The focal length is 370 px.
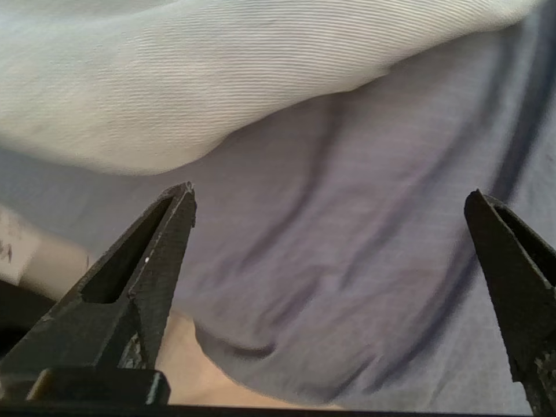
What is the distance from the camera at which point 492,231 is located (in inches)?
4.01

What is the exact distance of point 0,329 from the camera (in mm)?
491

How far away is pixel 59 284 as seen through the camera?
1.641ft

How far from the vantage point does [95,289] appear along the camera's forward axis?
77mm

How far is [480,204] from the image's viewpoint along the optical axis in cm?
10.9

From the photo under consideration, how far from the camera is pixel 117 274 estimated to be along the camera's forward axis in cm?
8.3

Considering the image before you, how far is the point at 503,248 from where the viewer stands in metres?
0.10

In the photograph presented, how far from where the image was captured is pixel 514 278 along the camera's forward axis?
91 mm

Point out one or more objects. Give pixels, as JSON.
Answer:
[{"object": "hem", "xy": [158, 76]}]
